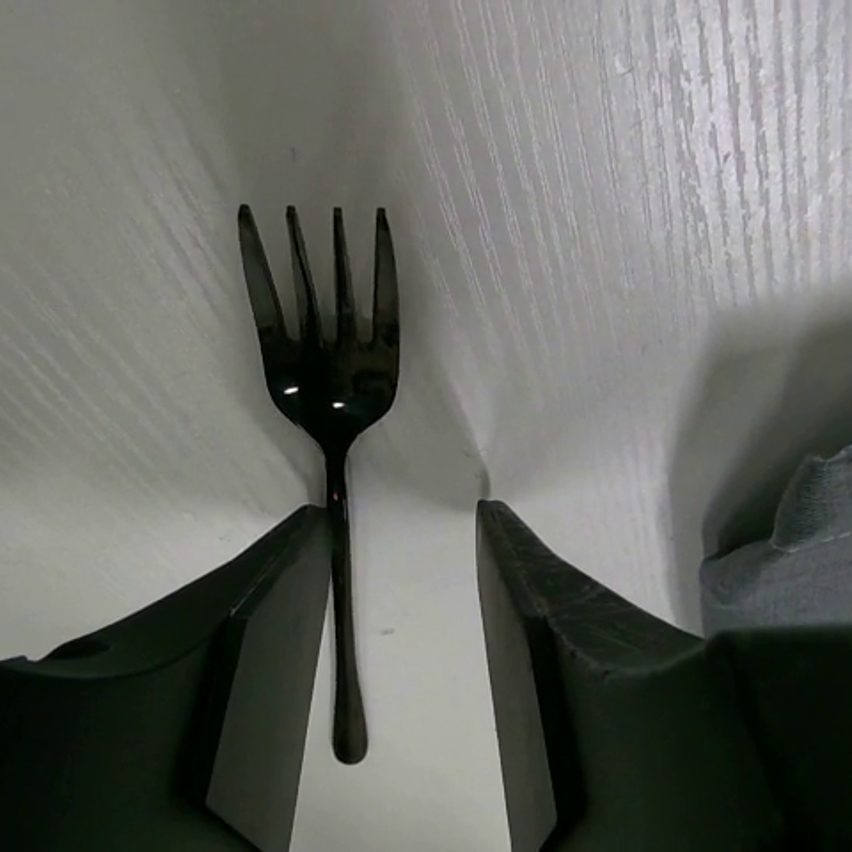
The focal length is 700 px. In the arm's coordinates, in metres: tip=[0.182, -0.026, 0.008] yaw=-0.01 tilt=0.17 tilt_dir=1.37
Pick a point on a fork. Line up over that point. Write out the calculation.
Fork: pixel (329, 382)
Spot straight below the gripper: (398, 499)
Offset right in the picture: about -0.011 m
Offset up in the picture: about 0.037 m
Picture right, in the arm's axes = (cos(yaw), sin(yaw)) = (cos(-0.01), sin(-0.01)) = (1.000, -0.010)
Picture up, in the arm's axes = (-sin(yaw), cos(yaw)) = (0.010, 1.000)
Move = offset right * picture right + offset up * picture up = -0.011 * (1.000, -0.010) + 0.037 * (0.010, 1.000) = (-0.011, 0.037) m
Goal = tip + move = (0.182, -0.026) + (-0.011, 0.037) = (0.171, 0.011) m
Length of the move = sqrt((-0.011)^2 + 0.037^2) = 0.039 m
Lined up before the move (within 0.02 m)? 0.039 >= 0.02, so no
